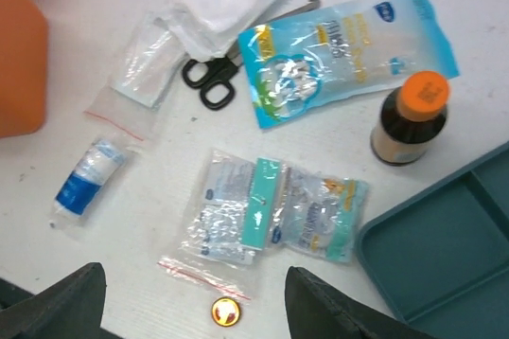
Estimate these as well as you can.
**How far forward along the tool axis does the blue packet near (336, 52) sit relative to the gripper's fingertips in millimeters?**
255 millimetres.

**Could you estimate how far the teal divided tray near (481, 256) is from the fingertips of the gripper in millimeters?**
282 millimetres.

**Current distance from fingertips to the orange cap near (423, 97) in millimeters?**
205 millimetres.

**Check whether the brown bottle sits less than 130 millimetres away from the jaw tips.**
No.

**With respect to the gripper, is the blue packet near (336, 52) located on the left or on the right?**
Right.

